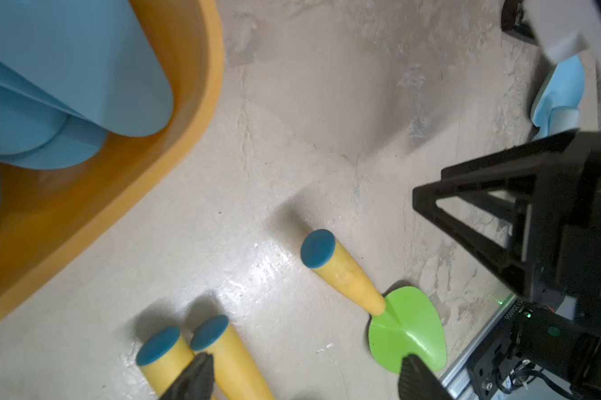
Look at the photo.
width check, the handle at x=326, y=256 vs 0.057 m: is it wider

No.

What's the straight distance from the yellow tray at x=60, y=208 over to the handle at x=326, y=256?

0.138 m.

